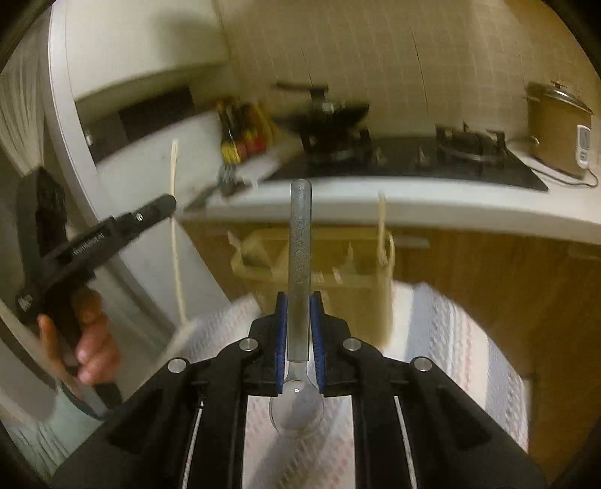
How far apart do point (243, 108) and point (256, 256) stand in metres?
0.787

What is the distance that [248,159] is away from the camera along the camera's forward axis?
88.9cm

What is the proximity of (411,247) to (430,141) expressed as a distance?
41.0 centimetres

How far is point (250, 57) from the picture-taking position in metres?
0.786

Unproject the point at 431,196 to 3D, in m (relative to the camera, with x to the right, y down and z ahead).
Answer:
(0.221, -0.082, 0.338)

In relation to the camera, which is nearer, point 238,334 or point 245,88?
point 238,334

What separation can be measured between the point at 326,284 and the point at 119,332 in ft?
3.654

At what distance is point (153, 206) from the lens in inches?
6.90

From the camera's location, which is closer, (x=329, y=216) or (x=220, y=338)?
(x=220, y=338)

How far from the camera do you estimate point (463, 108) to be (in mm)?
581

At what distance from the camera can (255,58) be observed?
0.781 metres

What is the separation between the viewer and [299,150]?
0.797 meters

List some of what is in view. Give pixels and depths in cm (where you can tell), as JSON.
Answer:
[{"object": "rice cooker", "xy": [556, 128]}, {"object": "wooden utensil", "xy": [382, 226]}, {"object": "metal spoon", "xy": [300, 233], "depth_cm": 13.3}, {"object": "tan slotted utensil basket", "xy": [338, 260], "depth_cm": 27.8}]

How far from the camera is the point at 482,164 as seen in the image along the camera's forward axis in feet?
1.265

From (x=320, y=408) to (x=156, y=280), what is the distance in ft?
2.266

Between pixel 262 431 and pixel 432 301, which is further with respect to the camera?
pixel 432 301

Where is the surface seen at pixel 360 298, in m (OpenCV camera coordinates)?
(0.059, 0.051, 0.212)

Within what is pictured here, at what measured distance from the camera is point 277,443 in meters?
0.203
